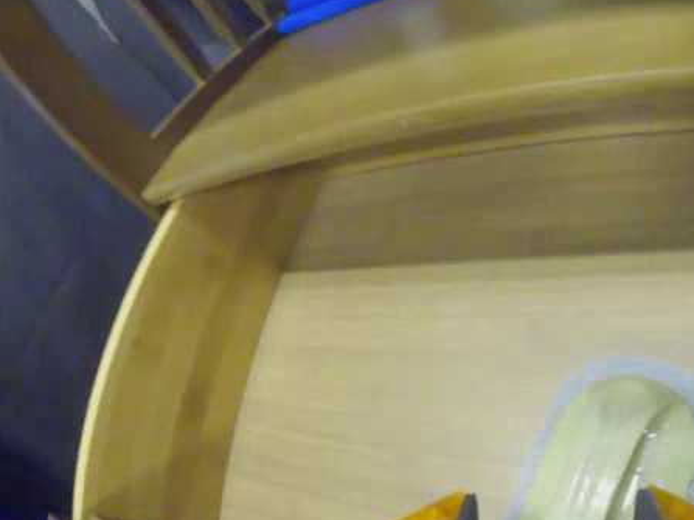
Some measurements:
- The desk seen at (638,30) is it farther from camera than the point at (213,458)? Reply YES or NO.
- NO
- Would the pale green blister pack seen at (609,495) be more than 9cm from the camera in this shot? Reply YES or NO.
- YES
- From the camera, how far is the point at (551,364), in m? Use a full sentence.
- From where the picture was taken, the point at (551,364) is about 0.210m away.
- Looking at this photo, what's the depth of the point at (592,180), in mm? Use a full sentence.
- The distance between the lens and the point at (592,180) is 255mm.
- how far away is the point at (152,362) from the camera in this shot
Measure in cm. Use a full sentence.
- In this image, the depth of the point at (152,362) is roughly 27.5cm.
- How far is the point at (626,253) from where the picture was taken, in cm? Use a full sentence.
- The distance between the lens and the point at (626,253) is 21.7cm.
